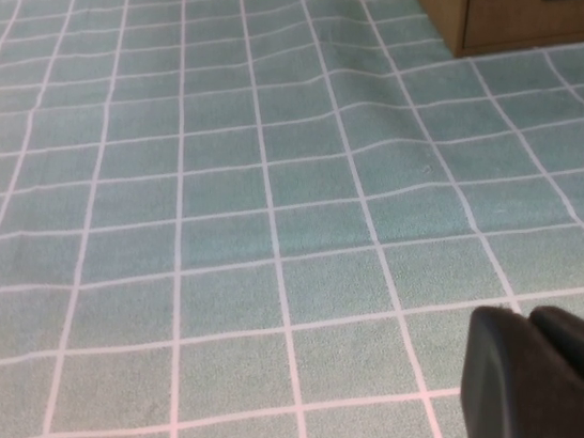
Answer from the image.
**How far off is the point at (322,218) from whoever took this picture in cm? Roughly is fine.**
32 centimetres

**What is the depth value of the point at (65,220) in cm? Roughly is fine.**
33 centimetres

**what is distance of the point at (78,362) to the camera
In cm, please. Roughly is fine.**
26 centimetres

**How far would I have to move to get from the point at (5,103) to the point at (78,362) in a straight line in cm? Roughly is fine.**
23 centimetres

